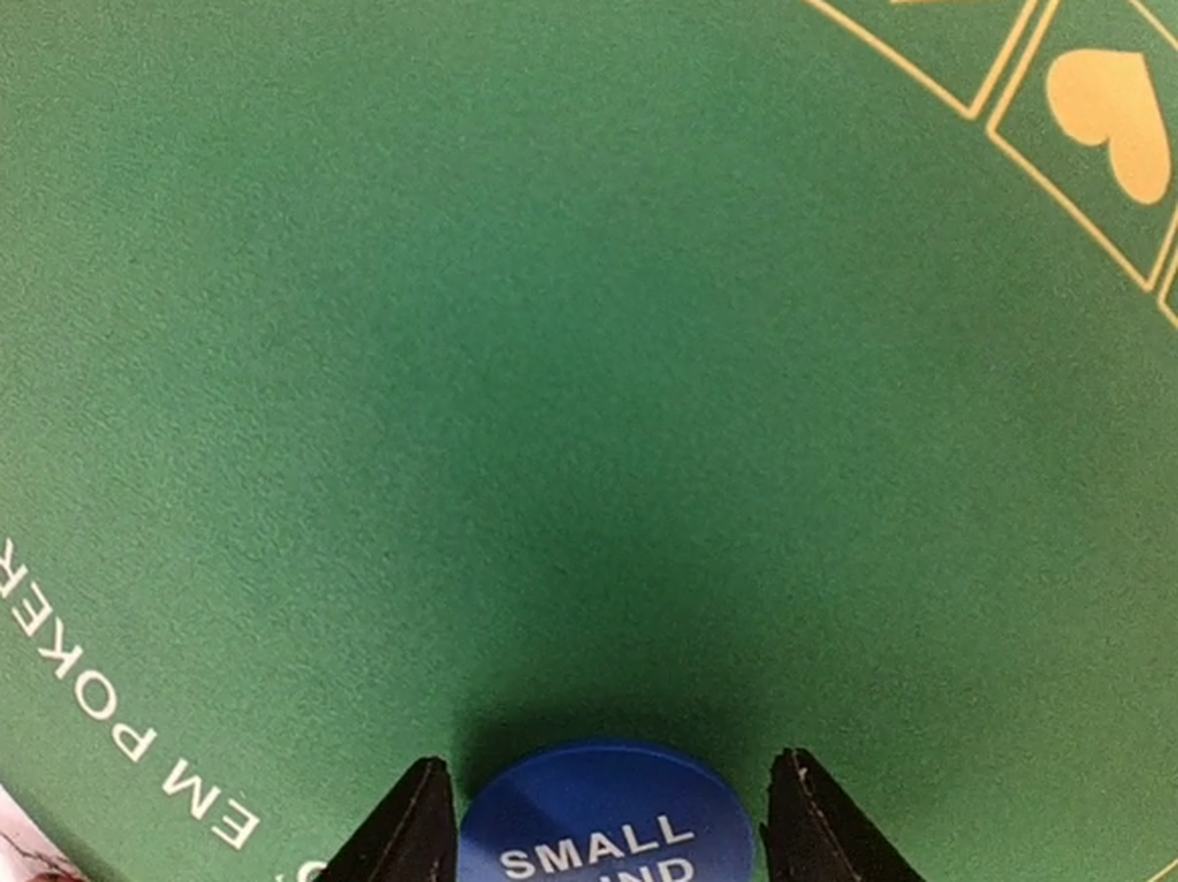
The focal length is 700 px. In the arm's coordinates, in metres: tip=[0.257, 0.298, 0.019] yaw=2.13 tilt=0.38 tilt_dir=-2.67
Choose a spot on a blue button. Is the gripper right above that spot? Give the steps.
Blue button: pixel (597, 834)
Going straight down, the gripper lands at: (613, 789)
Error right in the picture ≈ -0.003 m
Error up in the picture ≈ -0.008 m
Picture right, in the arm's axes = (cos(yaw), sin(yaw)) = (cos(2.13), sin(2.13)) = (-0.531, 0.848)
Picture up, in the arm's axes = (-sin(yaw), cos(yaw)) = (-0.848, -0.531)
Move = error right × picture right + error up × picture up = -0.003 × (-0.531, 0.848) + (-0.008) × (-0.848, -0.531) = (0.008, 0.002) m
New position = tip + move = (0.257, 0.298) + (0.008, 0.002) = (0.265, 0.300) m
Length of the move = √(0.008² + 0.002²) = 0.008 m
Lined up (within 0.02 m)? 0.008 < 0.02, so yes
